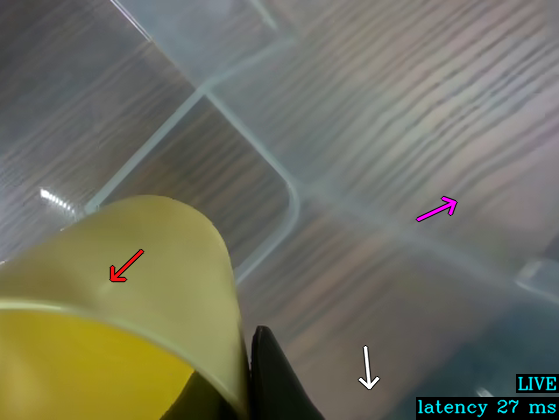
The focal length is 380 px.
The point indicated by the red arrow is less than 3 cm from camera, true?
No.
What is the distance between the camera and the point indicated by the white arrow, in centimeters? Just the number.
24.7
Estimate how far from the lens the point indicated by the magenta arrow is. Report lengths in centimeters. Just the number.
22.1
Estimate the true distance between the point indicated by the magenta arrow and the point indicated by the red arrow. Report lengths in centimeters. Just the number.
19.9
